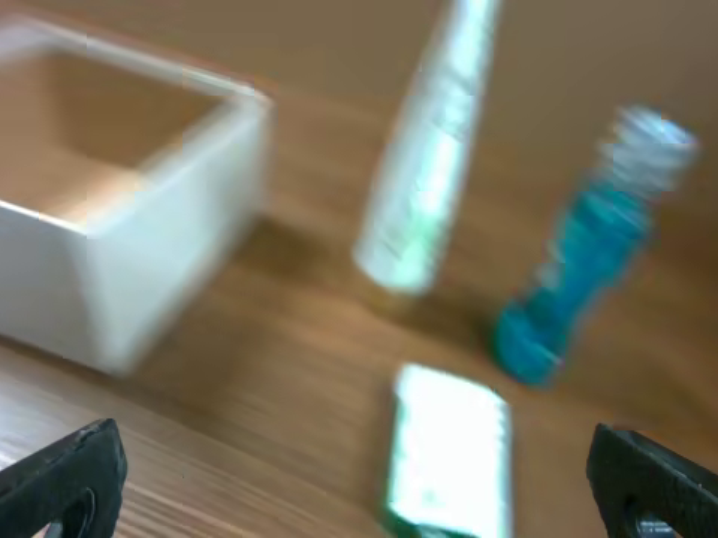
Query: Does reaching the container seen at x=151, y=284 mean moving the hand left or right?
[1] left [2] right
Result: [1] left
Query: Should you shift left or right to be lined up with the blue bottle?
[1] left [2] right
Result: [2] right
Query: how much further does the gripper need to advance to be level with the container
[1] 17 cm [2] 9 cm
Result: [1] 17 cm
Query: How much more must the gripper move forward for its fingers to be level with the blue bottle?
[1] 25 cm [2] 17 cm [3] 35 cm
Result: [2] 17 cm
